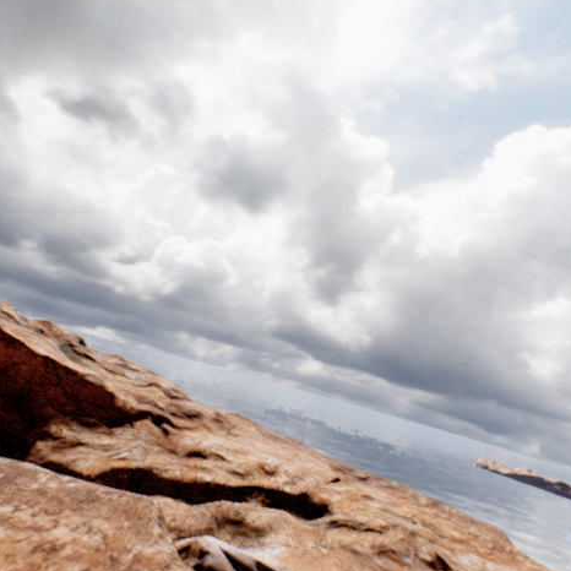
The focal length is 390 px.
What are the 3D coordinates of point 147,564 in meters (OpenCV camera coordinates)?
(-5.18, 10.43, 14.45)

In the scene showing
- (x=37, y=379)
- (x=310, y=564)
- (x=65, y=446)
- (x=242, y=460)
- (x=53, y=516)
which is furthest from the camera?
(x=242, y=460)

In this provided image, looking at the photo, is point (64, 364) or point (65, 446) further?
point (64, 364)

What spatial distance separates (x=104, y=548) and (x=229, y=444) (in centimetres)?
2494

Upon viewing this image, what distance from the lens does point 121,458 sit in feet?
94.0

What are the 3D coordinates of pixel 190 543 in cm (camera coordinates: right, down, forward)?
(-395, 1063, 1596)

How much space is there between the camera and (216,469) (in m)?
30.8

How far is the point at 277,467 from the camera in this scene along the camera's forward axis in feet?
109

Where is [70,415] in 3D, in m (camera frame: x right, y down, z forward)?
(-17.59, 10.75, 31.28)

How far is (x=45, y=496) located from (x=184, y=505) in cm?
1221

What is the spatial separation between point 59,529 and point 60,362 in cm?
2018

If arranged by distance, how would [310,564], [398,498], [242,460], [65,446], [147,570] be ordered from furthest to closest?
[398,498], [242,460], [65,446], [310,564], [147,570]

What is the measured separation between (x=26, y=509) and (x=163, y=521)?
219 inches

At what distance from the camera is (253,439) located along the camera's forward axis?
44.4 metres

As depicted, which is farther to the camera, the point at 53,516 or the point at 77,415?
the point at 77,415

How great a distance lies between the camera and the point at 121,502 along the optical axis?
1731cm

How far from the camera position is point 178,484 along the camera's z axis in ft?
91.0

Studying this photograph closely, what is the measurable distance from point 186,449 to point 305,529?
1781 centimetres

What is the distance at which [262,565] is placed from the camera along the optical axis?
53.5 feet

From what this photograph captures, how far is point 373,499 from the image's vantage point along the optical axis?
1290 inches

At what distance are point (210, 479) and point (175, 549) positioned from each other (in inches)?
517

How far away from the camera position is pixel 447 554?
3697 centimetres

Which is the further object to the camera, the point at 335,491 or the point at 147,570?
the point at 335,491
